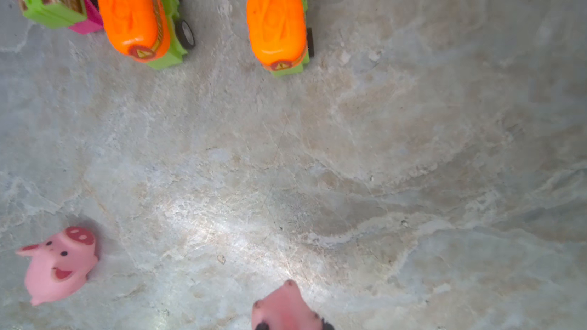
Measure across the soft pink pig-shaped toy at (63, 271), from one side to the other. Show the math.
Real span ≈ 3.9 cm
Edges: (52, 235), (70, 294)
Span in pixels = sqrt((70 - 52)^2 + (294 - 235)^2) = 62 px
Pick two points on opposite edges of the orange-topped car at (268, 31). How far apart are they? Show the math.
Real span ≈ 2.5 cm
Edges: (249, 34), (305, 26)
Span in pixels = sqrt((305 - 249)^2 + (34 - 26)^2) = 57 px
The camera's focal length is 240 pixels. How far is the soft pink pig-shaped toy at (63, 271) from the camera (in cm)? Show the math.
Depth = focal length * real span / span in pixels = 240 * 3.9 / 62 = 15.1 cm
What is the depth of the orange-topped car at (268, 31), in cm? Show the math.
Depth = focal length * real span / span in pixels = 240 * 2.5 / 57 = 10.5 cm
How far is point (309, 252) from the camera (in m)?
0.16
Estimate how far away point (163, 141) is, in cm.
15.3
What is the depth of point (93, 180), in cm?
16.3
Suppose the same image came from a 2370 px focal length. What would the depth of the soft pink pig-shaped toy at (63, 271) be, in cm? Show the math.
Depth = focal length * real span / span in pixels = 2370 * 3.9 / 62 = 149.1 cm
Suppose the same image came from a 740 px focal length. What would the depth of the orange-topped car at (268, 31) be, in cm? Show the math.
Depth = focal length * real span / span in pixels = 740 * 2.5 / 57 = 32.5 cm
